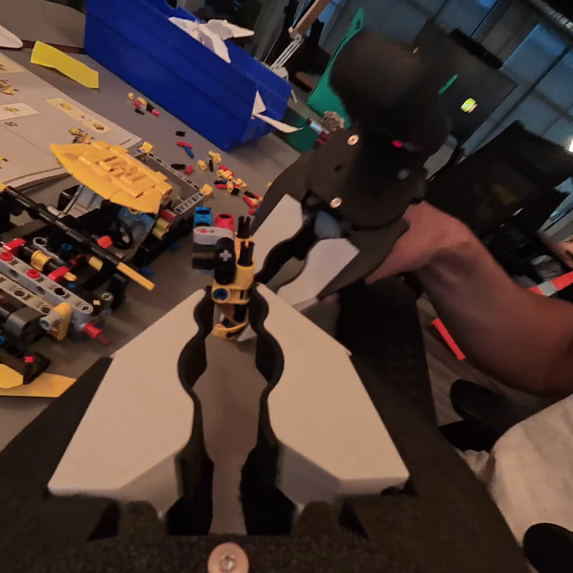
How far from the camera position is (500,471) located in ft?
0.998

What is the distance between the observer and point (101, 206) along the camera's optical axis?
0.222m

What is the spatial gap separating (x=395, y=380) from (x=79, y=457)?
28.5 cm

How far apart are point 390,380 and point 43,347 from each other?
0.258 metres

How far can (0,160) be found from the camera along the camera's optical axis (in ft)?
0.812

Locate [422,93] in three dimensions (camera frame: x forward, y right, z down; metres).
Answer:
(0.169, 0.056, -0.080)

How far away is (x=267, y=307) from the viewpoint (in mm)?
117

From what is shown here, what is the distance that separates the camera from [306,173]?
0.828ft

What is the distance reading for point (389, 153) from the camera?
244 mm

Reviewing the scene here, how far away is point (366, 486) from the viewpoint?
6.4cm

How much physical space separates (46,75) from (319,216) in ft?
1.292

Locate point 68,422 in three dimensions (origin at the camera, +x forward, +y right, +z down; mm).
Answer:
(67, -47, 29)

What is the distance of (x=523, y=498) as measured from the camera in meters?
0.278

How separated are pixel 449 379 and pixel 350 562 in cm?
221.4

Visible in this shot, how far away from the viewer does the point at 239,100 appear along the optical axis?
51.0cm

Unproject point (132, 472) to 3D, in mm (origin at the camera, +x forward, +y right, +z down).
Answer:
(59, -29, 35)

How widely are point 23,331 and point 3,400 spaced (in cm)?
3.3
